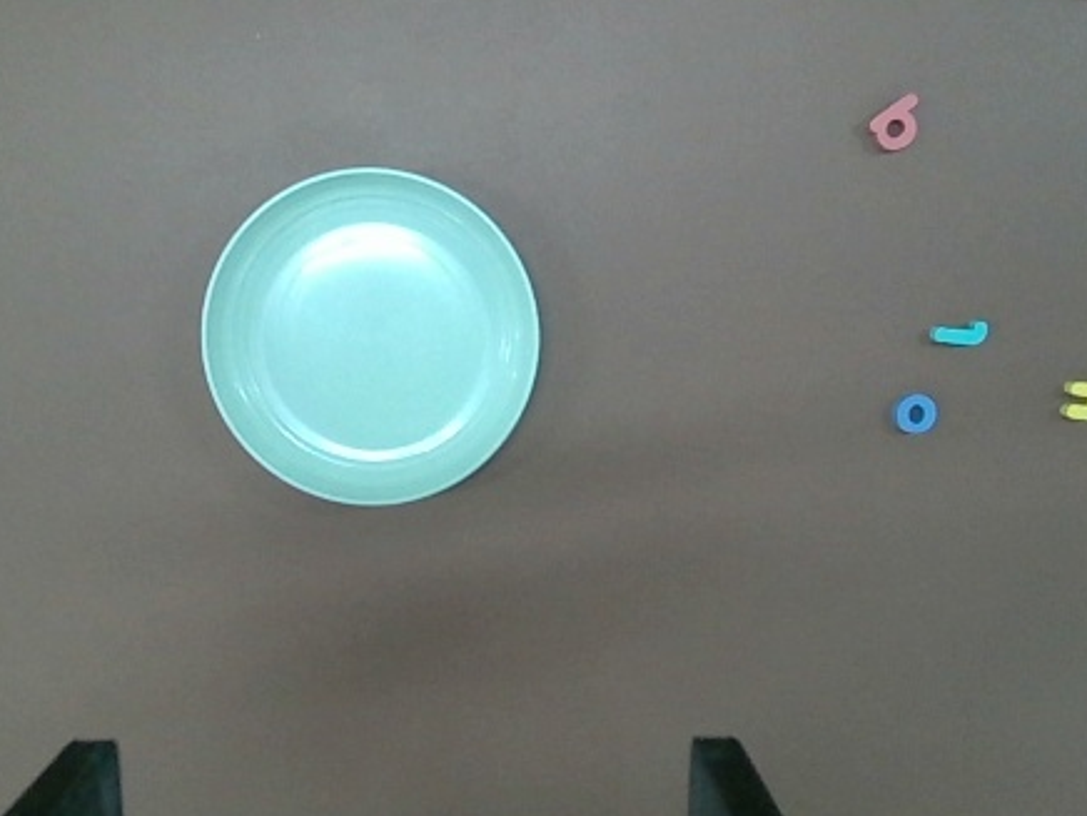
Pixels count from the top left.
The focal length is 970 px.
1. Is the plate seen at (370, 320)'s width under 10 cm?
No
